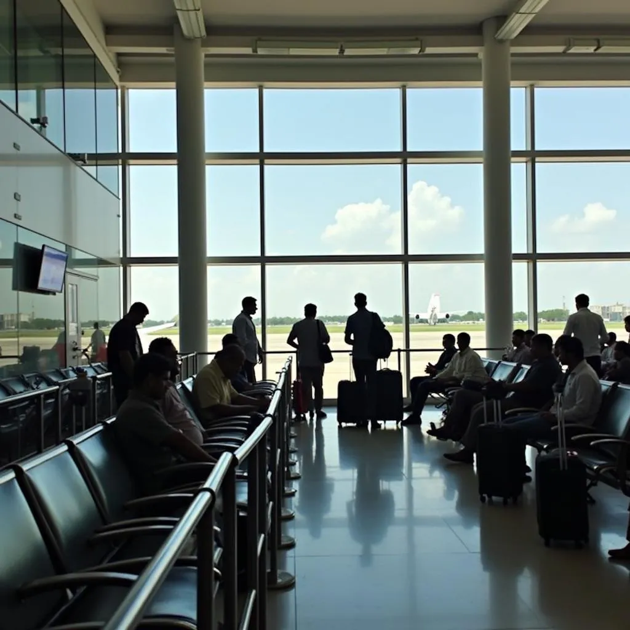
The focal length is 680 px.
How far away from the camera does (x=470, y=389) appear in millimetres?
7523

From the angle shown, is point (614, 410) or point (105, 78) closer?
point (614, 410)

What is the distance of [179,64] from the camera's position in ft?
36.6

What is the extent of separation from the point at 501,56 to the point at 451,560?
9652mm

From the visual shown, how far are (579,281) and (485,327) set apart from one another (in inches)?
97.9

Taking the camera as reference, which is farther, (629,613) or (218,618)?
(629,613)

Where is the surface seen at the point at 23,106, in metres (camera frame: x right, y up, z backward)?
(-3.40, 2.43, -7.96)

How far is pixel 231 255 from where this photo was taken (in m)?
12.6

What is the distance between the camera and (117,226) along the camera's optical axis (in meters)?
12.3

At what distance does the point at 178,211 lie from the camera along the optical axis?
37.6 ft

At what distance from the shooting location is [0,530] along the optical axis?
73.8 inches

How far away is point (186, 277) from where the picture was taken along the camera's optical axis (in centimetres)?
1141

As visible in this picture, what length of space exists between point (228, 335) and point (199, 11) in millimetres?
5502

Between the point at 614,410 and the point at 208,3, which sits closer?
the point at 614,410

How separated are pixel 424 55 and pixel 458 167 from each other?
210cm

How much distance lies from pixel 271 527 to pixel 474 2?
965 centimetres

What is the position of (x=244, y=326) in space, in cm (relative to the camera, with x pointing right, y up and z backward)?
(-95, -16, -917)

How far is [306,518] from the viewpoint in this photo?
484cm

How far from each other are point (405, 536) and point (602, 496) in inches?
77.8

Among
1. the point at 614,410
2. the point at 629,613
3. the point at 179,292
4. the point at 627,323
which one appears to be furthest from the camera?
the point at 179,292

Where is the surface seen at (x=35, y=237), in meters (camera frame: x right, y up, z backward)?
(-3.39, 0.94, -8.27)

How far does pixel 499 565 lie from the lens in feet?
12.6

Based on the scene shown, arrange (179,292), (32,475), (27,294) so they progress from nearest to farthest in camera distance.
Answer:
(32,475), (27,294), (179,292)
